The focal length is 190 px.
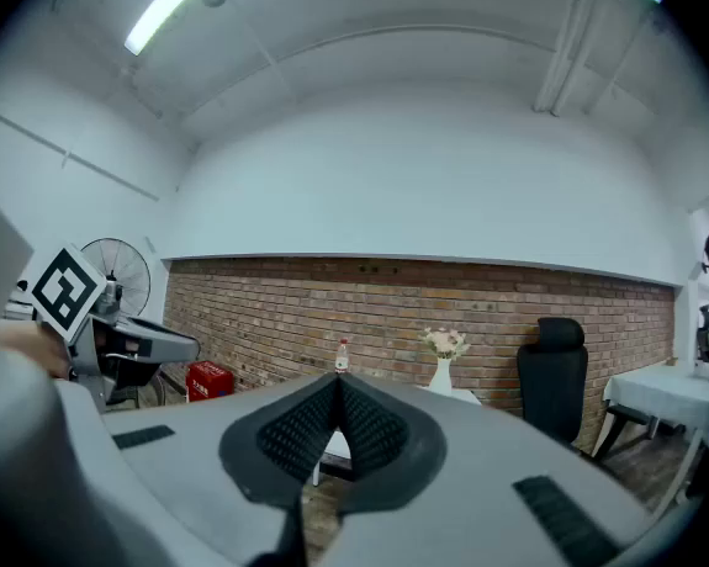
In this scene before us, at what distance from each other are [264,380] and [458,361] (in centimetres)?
117.9

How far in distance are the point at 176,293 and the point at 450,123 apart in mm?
2791

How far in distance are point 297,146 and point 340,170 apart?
0.491m

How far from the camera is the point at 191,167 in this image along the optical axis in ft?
5.145

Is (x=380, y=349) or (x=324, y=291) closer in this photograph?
(x=380, y=349)

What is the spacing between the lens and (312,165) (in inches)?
42.91

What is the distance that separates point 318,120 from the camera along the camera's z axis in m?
1.163

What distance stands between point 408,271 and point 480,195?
22.51 inches

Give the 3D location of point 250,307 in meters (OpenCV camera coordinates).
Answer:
(-0.728, 0.175, 1.204)

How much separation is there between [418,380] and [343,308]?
562 mm

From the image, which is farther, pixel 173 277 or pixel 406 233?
pixel 173 277

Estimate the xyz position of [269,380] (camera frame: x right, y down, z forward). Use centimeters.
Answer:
(-55.1, 64.4, 108.7)

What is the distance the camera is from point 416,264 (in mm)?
1000

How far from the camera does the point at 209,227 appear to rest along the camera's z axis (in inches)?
49.21

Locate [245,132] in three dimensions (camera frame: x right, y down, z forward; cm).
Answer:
(-108.0, -152.7, 137.9)

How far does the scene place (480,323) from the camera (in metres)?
0.876

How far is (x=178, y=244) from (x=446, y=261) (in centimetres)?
224.9

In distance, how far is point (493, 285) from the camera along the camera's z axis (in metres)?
0.885

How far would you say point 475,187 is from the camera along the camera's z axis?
845mm

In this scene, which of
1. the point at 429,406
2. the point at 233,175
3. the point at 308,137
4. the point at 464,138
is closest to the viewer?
the point at 429,406

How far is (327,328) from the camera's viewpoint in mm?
1058

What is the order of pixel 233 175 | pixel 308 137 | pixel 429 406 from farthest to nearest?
pixel 233 175
pixel 308 137
pixel 429 406
